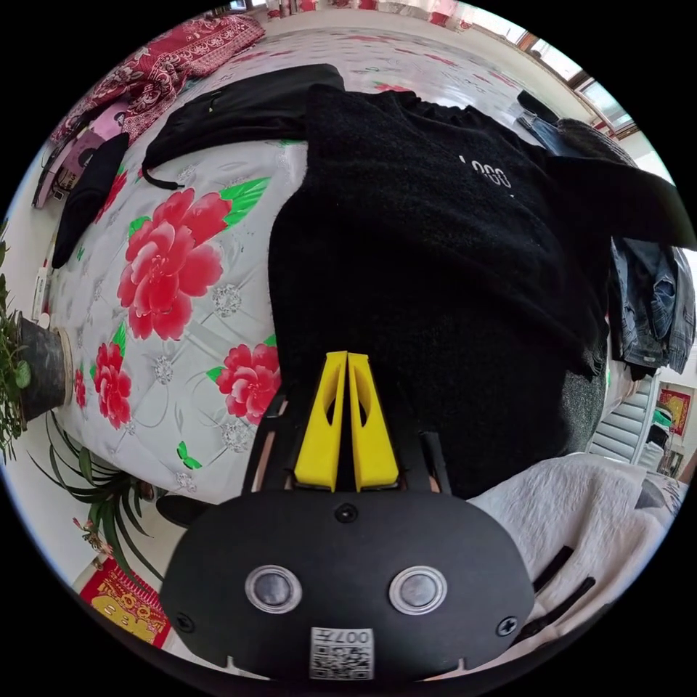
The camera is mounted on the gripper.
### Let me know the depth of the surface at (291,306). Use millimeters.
~159 millimeters

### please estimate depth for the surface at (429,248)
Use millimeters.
~157 millimeters

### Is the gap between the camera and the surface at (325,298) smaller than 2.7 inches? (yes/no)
no

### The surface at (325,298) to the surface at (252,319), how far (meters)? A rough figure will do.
~0.07 meters

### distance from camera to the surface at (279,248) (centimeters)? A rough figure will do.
~15 centimeters

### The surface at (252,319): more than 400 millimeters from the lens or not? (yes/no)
no

